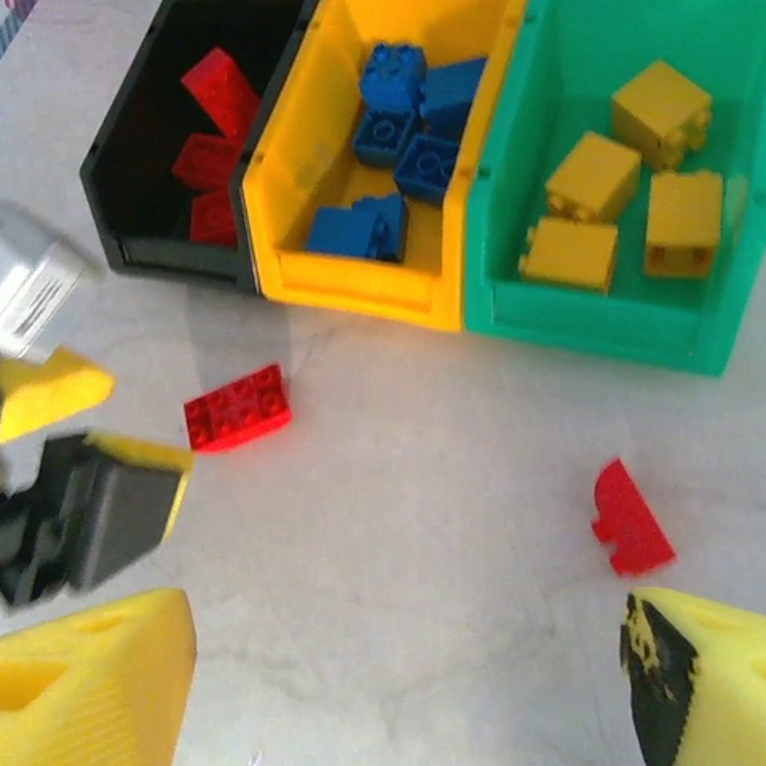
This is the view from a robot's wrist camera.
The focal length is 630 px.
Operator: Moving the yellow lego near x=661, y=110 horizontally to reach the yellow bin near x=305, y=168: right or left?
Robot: left
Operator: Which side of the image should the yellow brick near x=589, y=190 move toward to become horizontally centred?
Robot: left
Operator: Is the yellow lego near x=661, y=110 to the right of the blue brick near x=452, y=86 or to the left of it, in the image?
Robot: right
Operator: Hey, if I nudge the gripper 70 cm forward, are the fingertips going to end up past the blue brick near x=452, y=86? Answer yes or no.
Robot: Yes
